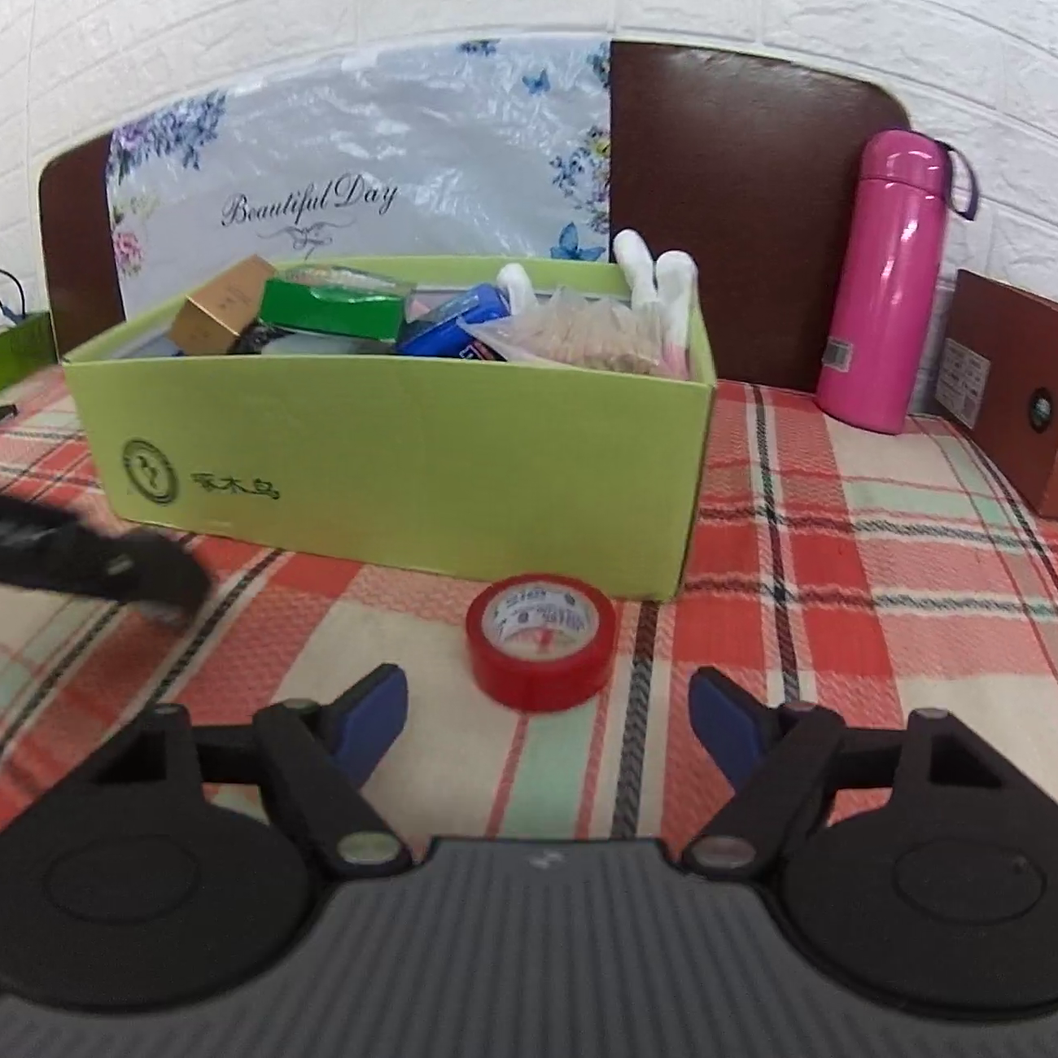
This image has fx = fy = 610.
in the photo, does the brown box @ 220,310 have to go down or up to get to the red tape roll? down
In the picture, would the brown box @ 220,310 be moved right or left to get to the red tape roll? right
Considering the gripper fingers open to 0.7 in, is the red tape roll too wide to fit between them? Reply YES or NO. YES
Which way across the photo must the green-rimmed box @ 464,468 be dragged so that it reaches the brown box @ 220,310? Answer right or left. left
